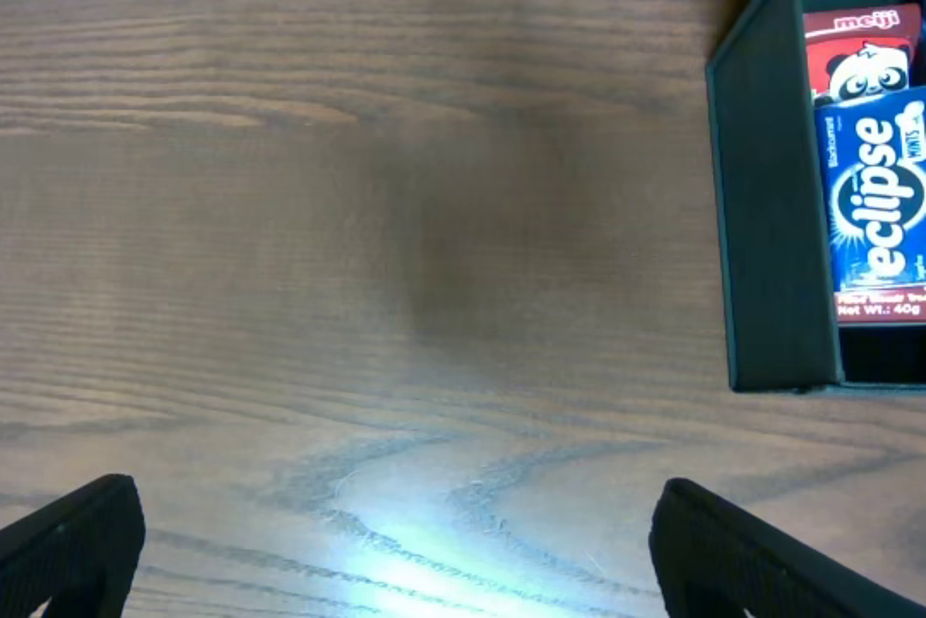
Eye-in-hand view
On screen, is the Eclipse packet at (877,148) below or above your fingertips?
above
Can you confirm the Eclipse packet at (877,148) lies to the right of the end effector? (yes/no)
yes
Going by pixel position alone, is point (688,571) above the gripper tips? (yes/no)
no
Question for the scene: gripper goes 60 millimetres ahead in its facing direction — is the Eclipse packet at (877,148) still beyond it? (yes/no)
yes
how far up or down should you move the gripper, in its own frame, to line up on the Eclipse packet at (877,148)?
34 millimetres up
